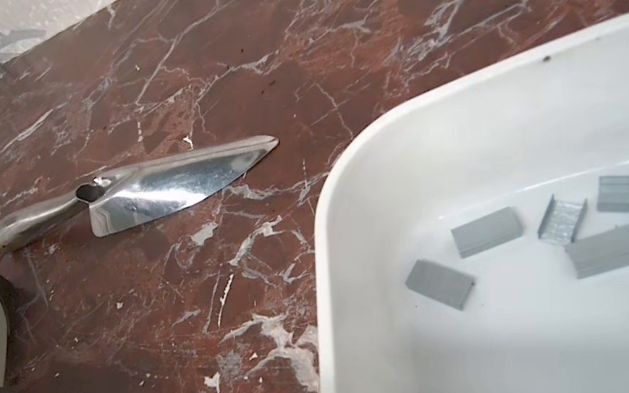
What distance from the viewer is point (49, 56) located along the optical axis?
2.138 ft

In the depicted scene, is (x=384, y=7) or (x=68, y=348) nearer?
(x=68, y=348)

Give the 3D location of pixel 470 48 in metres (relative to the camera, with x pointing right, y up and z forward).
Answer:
(0.087, 0.080, 0.313)

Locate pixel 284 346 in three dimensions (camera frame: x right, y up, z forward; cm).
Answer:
(-1.8, -7.5, 25.6)

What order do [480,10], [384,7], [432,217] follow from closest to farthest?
1. [432,217]
2. [480,10]
3. [384,7]

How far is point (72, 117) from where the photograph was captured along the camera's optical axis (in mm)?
517

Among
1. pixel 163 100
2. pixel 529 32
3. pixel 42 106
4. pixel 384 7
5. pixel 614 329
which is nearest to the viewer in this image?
pixel 614 329

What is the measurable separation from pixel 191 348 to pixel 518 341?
174mm

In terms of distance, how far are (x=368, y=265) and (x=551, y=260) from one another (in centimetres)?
7.4

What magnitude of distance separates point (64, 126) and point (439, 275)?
1.492 ft

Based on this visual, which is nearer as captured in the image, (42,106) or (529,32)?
(529,32)

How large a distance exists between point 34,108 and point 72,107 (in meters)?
0.096

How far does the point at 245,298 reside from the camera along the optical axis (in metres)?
0.283

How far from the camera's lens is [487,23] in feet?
1.043

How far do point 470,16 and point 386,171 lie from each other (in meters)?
0.151

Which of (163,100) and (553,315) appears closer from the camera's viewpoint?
(553,315)

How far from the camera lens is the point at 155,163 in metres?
0.363

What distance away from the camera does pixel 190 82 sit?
0.440 m

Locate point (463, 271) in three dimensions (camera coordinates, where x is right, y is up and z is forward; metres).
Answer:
(0.065, -0.033, 0.233)

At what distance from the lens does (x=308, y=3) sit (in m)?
0.418

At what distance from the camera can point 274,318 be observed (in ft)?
0.876

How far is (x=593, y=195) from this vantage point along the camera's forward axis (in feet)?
0.745

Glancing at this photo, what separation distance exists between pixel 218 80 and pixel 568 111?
28.1 centimetres
